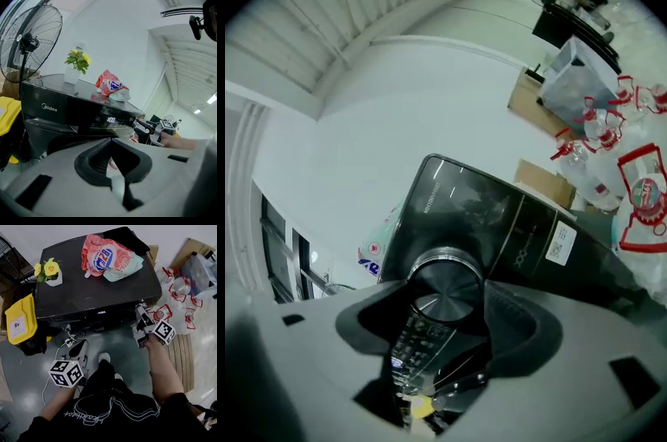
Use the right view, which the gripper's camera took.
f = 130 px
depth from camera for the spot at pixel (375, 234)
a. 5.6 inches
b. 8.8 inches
b
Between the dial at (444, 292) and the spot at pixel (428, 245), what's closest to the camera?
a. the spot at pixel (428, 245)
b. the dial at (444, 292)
b
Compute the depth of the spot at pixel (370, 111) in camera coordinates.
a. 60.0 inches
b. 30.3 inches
b
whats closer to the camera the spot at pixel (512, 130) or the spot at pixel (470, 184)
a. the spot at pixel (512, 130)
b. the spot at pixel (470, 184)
b
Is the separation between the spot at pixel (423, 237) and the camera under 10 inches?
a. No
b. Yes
b
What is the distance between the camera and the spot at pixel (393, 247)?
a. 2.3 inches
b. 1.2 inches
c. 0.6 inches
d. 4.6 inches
d
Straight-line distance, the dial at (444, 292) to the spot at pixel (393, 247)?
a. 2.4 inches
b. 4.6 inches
a
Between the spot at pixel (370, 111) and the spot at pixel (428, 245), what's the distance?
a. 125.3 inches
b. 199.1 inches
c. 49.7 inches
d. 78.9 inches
c
